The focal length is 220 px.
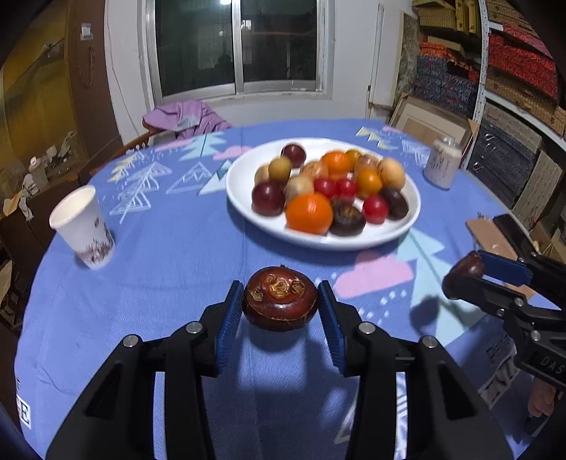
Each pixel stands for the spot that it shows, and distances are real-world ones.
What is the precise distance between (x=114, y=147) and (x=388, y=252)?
1.38m

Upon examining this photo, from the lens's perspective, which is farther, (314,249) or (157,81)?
(157,81)

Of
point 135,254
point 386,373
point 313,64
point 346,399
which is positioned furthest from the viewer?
point 313,64

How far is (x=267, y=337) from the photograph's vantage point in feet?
0.52

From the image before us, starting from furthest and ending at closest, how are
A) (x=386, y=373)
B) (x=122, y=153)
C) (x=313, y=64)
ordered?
(x=313, y=64)
(x=122, y=153)
(x=386, y=373)

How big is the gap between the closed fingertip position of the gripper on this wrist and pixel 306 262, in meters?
0.09

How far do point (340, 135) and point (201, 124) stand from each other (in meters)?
0.69

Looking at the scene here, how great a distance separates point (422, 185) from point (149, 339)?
452 mm

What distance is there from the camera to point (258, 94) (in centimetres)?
113.9

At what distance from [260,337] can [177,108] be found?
1.08 metres

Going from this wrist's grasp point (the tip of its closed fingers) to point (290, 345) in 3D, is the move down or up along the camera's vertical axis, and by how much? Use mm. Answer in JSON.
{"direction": "down", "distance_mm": 51}

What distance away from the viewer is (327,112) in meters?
1.26

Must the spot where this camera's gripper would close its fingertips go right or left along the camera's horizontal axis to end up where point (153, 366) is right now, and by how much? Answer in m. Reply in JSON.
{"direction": "left", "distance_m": 0.047}

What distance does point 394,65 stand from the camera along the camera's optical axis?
1014 mm

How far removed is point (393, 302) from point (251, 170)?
9.90 inches

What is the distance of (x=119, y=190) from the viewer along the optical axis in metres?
0.33

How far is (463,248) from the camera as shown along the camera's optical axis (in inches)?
8.47

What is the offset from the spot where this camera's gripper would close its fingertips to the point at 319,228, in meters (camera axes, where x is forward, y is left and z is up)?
(0.067, -0.037, 0.039)

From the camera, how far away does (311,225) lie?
0.639 ft

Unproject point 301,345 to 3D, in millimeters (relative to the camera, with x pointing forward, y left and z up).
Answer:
(151, -17, -86)

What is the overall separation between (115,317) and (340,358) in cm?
20.6

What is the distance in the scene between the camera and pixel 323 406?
0.12m

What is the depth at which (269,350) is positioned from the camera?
149mm

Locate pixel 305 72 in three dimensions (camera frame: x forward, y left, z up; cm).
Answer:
(115.8, -17.3, 107.6)

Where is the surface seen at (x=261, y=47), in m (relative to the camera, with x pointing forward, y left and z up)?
(0.988, 0.110, 1.161)

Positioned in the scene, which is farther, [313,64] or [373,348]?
[313,64]
